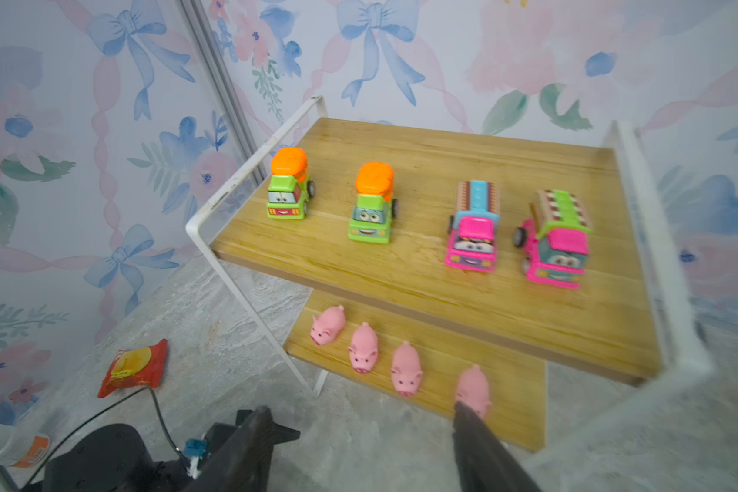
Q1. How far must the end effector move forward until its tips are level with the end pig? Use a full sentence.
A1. For the fingertips to be even with the end pig, the arm must advance 13.5 cm.

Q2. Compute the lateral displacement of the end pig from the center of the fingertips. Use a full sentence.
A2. Measured sideways from the fingers, the position of the end pig is 10.9 cm right.

